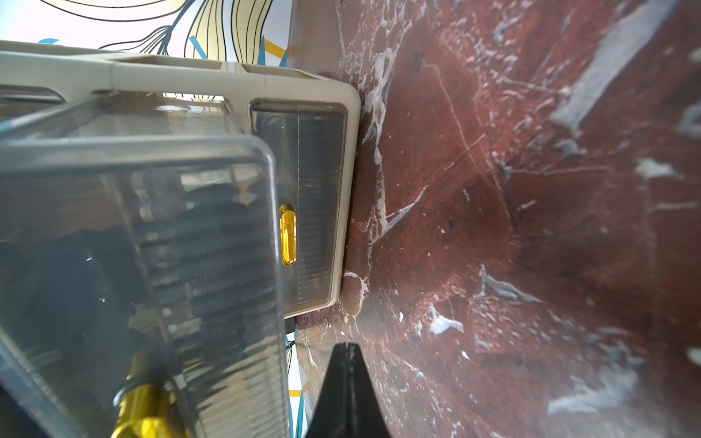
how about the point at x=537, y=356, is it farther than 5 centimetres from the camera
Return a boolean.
true

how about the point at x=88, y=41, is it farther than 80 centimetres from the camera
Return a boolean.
false

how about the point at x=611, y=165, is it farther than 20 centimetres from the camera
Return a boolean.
false

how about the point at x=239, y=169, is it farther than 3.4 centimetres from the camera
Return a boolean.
true

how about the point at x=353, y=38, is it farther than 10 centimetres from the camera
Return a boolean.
true

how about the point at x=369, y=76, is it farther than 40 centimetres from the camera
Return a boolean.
false

